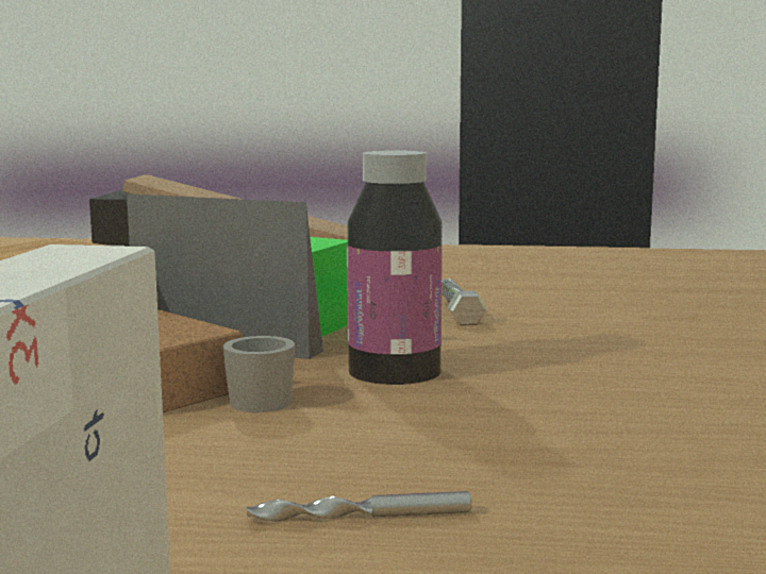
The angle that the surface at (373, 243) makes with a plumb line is 0°.
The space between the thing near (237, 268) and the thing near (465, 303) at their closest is 3.6 in.
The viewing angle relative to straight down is 78°.
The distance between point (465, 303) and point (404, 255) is 5.1 in.
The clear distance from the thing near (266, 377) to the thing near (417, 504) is 4.2 in.
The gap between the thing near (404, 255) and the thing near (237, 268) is 1.0 in.
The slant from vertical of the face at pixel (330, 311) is 0°.
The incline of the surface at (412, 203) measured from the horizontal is 65°.
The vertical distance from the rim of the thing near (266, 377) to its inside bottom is 0.8 in.
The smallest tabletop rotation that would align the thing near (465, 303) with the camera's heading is 7°.
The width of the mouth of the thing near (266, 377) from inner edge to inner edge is 0.9 in.
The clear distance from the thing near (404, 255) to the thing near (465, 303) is 3.0 in.
